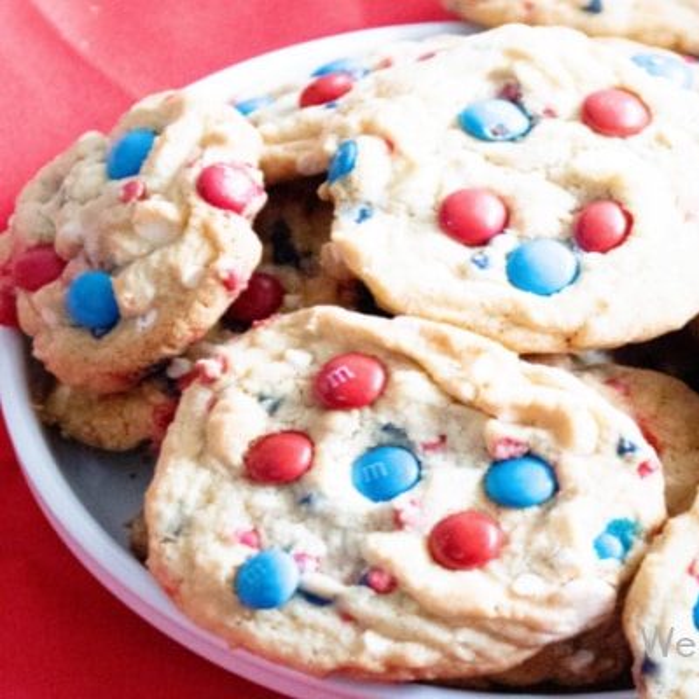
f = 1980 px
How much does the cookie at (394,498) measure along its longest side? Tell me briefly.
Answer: Best guess, 9.3 centimetres.
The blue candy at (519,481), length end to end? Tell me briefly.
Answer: Maybe 1.3 centimetres.
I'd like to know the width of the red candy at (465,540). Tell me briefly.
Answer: roughly 1.3 centimetres
